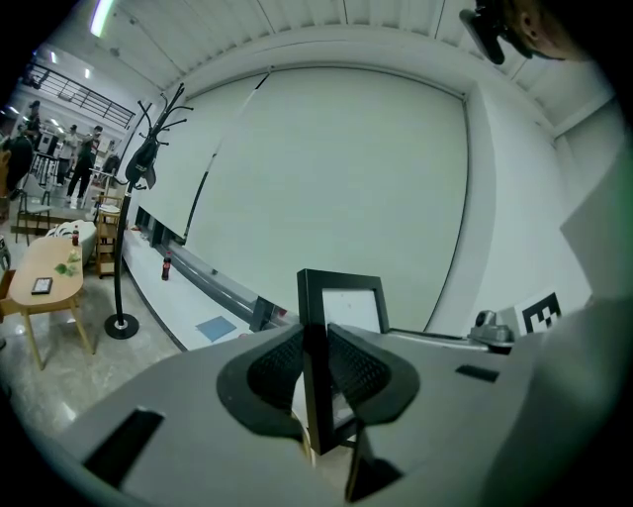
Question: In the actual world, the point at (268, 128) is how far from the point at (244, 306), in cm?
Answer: Approx. 129 centimetres.

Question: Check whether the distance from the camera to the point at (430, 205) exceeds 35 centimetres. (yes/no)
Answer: Yes.

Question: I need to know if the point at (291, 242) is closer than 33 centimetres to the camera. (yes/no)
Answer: No.

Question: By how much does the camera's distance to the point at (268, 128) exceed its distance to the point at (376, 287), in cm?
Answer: Approx. 67 centimetres.

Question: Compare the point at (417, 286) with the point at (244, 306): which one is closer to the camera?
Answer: The point at (417, 286).

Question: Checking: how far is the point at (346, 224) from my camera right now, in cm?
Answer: Approx. 71 centimetres.

